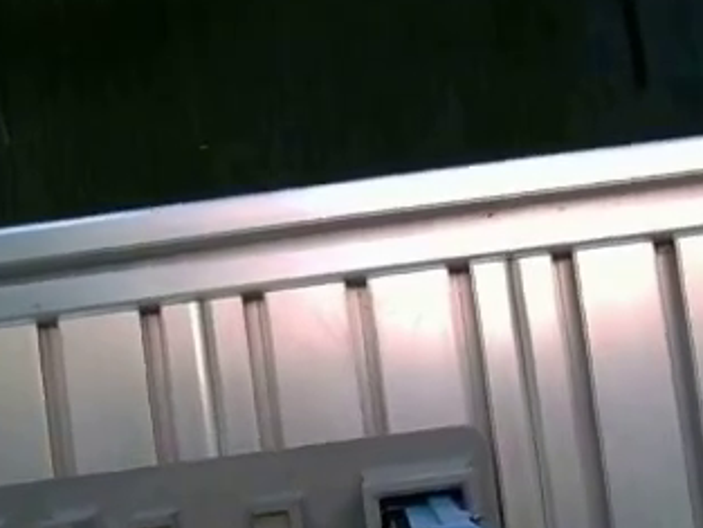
**What is the distance between the camera and the spot at (436, 475)? Use a full sentence.**
From the lens, the spot at (436, 475) is about 30.1 cm away.

**Which is at a greater distance from the camera, the spot at (165, 52) or the spot at (688, 353)? Use a full sentence.**
Of the spot at (165, 52) and the spot at (688, 353), the camera is farther from the spot at (165, 52).

**How far is the spot at (528, 16) beyond the spot at (600, 221) as seen from the camera? Use a full sentence.**
Depth-wise, the spot at (528, 16) exceeds the spot at (600, 221) by 85.7 cm.

**What distance is the spot at (576, 362) from the camera at? Use a full sentence.**
From where the picture was taken, the spot at (576, 362) is about 33.4 cm away.

**How far does the spot at (97, 326) lie from the point of view of this shot? Use a full sentence.**
The range from the camera to the spot at (97, 326) is 34.2 cm.

